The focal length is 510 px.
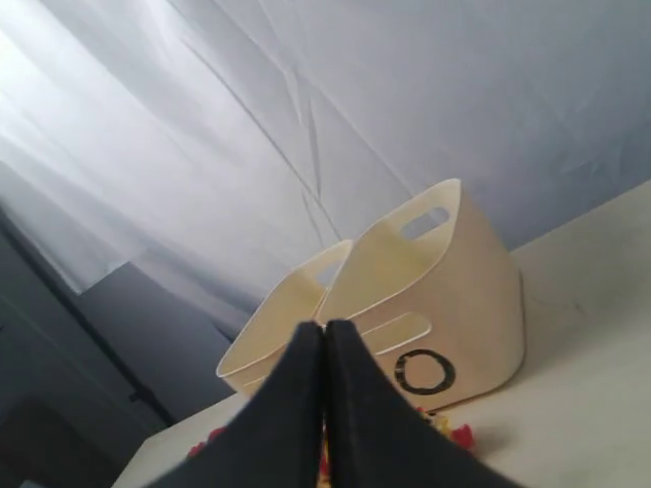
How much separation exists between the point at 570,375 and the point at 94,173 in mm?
944

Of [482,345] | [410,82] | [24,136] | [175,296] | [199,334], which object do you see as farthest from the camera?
[199,334]

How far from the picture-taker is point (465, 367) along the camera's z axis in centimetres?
49.6

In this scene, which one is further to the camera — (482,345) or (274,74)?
(274,74)

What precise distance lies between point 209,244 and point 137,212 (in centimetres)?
16.8

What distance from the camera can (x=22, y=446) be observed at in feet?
5.64

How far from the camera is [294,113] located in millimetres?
836

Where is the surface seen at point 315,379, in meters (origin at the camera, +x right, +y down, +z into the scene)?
(-0.002, 0.024, 0.090)

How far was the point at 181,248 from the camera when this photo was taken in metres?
1.08

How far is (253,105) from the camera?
33.40 inches

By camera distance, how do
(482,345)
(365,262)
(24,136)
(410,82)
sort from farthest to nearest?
(24,136) > (410,82) > (365,262) > (482,345)

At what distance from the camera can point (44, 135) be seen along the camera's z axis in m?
1.03

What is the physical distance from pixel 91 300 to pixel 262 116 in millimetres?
858

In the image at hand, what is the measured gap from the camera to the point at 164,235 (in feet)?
3.53

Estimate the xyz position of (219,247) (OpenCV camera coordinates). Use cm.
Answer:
(-21.9, 0.6, 104.9)

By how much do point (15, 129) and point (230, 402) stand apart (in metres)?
0.71

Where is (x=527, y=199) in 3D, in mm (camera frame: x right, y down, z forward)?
(321, -71, 809)

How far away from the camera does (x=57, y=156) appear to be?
3.446ft

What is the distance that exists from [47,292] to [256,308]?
509 millimetres

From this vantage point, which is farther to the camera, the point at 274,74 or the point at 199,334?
the point at 199,334

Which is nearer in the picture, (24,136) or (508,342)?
(508,342)

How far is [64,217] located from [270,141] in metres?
0.58

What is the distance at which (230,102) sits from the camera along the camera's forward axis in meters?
0.86
